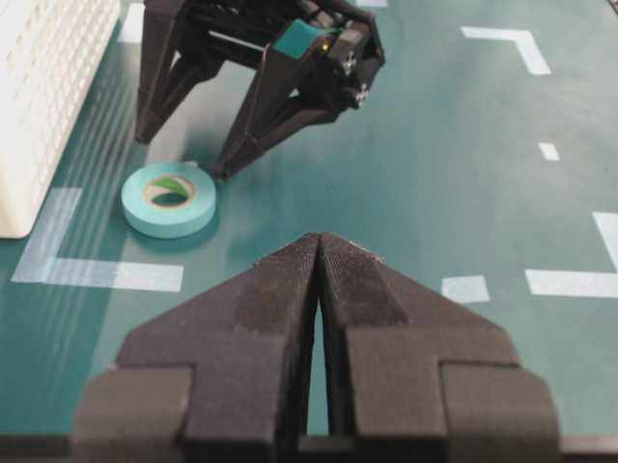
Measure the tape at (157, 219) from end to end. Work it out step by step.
True span ≈ 5.2 cm
Opposite edges: (122, 200), (215, 200)
Span in pixels = 215 − 122 = 93 px
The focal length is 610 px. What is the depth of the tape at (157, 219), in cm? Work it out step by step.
Depth = focal length × true span ÷ span in pixels = 610 × 5.2 ÷ 93 = 34.1 cm
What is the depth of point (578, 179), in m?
0.410
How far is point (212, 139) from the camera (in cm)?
40.7
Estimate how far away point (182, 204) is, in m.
0.349
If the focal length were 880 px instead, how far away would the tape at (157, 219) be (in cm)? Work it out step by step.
Depth = focal length × true span ÷ span in pixels = 880 × 5.2 ÷ 93 = 49.2 cm
